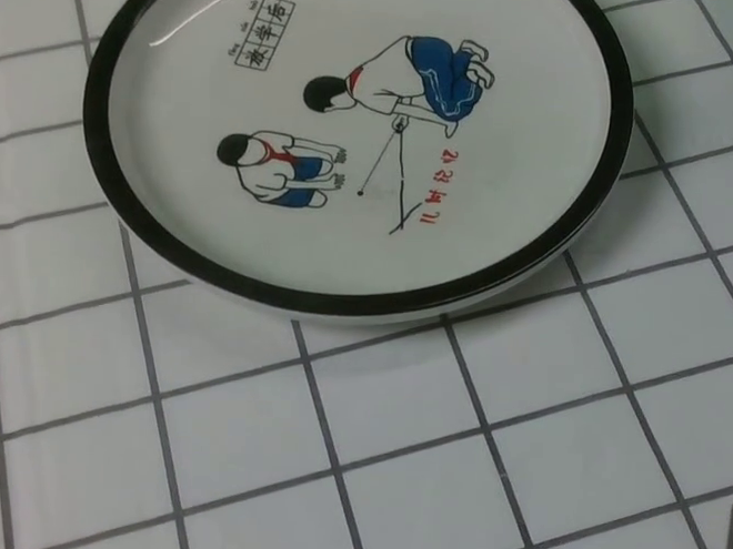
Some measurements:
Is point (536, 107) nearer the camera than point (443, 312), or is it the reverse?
point (443, 312)
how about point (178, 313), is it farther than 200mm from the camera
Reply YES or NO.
YES
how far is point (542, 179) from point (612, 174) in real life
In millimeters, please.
25mm
